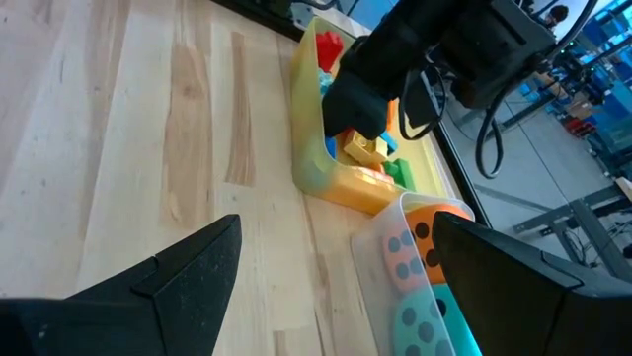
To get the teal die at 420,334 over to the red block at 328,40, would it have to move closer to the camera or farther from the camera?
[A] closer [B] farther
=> [B]
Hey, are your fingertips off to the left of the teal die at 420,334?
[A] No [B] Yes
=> [B]
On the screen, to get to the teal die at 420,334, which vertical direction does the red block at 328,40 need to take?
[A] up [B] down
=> [B]
